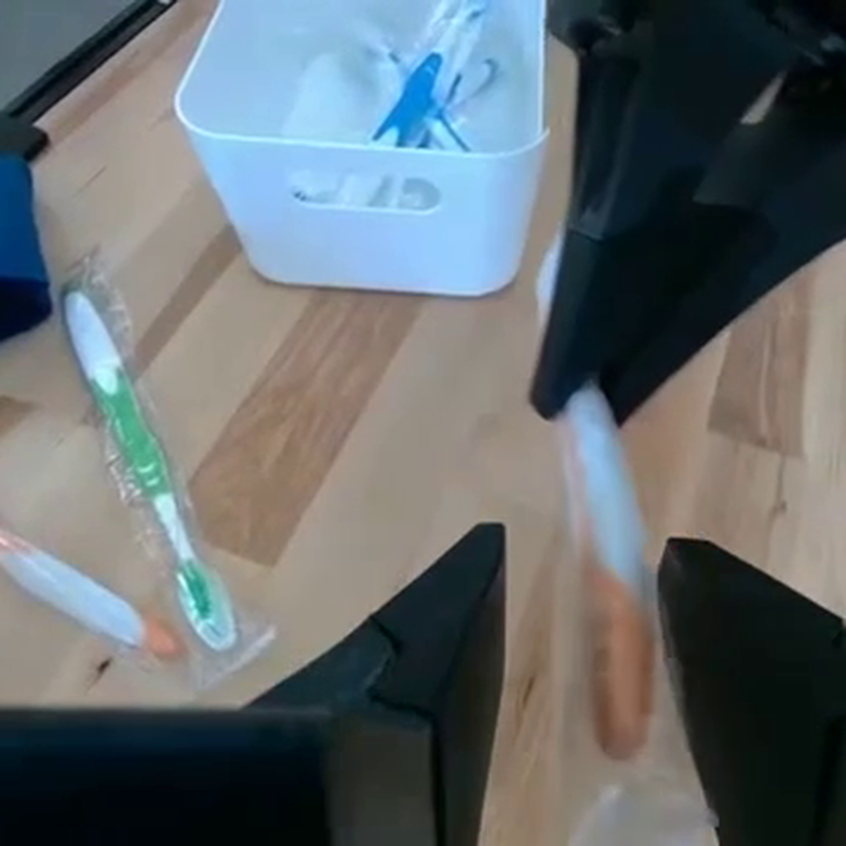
- Identify whether the green toothbrush at (135,459) is left or right of the gripper in the image.
[a] left
[b] right
- a
- Along the gripper's pointing direction, how far is the fingertip plane from the green toothbrush at (135,459)?
[a] 164 millimeters
[b] 251 millimeters
- a
